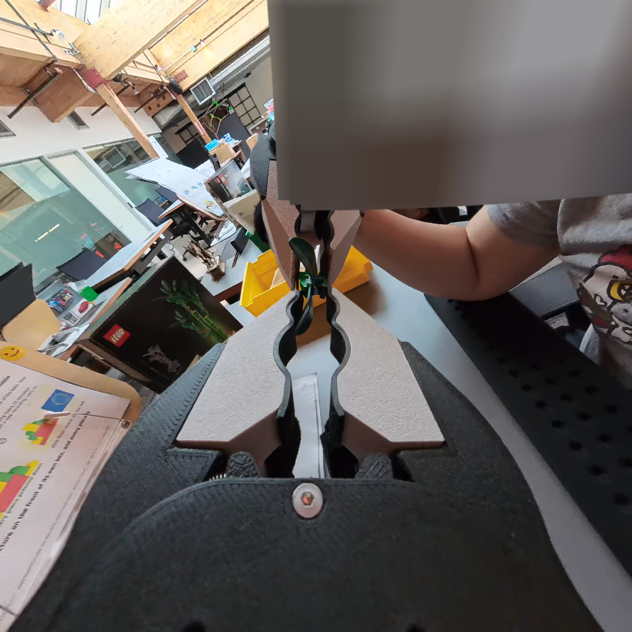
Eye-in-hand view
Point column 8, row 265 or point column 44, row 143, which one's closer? point column 8, row 265
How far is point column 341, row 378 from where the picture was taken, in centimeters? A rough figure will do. 8 cm
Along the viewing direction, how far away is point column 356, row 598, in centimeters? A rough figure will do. 4 cm
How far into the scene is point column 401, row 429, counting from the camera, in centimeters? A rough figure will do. 7 cm
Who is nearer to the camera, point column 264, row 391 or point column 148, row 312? point column 264, row 391
